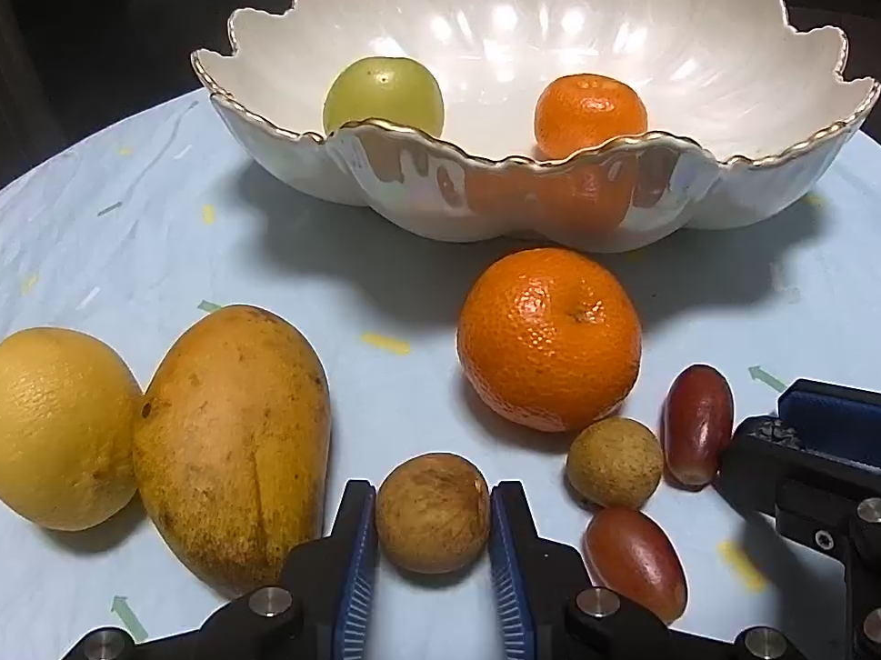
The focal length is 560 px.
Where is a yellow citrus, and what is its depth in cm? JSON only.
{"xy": [50, 425], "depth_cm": 10.6}
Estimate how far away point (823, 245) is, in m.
0.18
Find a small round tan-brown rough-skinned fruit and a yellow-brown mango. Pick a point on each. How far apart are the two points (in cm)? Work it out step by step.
Small round tan-brown rough-skinned fruit: at (433, 512), depth ≈ 10.8 cm
Yellow-brown mango: at (235, 437), depth ≈ 11.6 cm
Difference across the image ≈ 4.5 cm
Depth difference = 11.6 - 10.8 = 0.8 cm
Total distance = sqrt(difference across the image^2 + depth difference^2) = sqrt(4.5^2 + 0.8^2) = 4.6 cm
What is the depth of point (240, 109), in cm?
14.2
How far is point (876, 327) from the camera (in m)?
0.15
